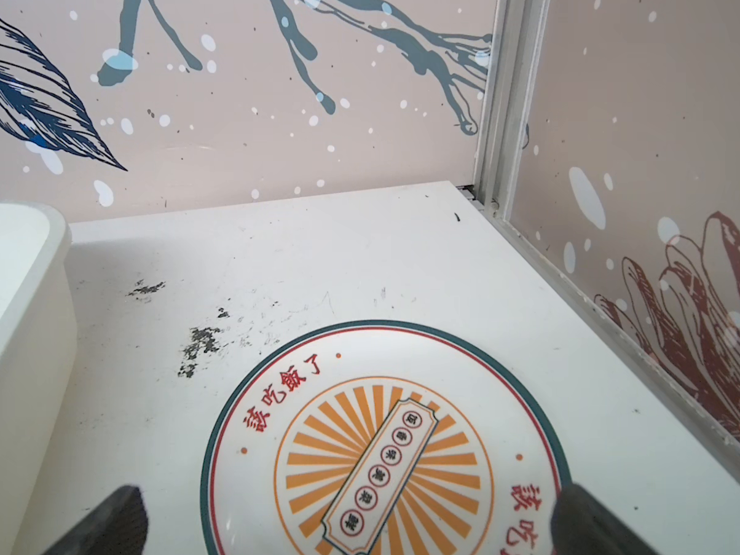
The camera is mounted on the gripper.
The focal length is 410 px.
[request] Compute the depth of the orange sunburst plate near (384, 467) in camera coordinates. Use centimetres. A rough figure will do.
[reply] 22
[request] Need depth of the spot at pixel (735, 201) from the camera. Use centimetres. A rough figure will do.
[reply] 26
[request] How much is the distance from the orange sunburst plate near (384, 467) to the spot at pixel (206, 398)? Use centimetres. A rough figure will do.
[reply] 12
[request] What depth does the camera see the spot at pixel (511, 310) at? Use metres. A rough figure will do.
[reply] 0.33
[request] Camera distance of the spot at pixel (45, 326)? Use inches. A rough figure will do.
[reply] 8
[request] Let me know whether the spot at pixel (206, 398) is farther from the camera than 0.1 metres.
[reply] Yep
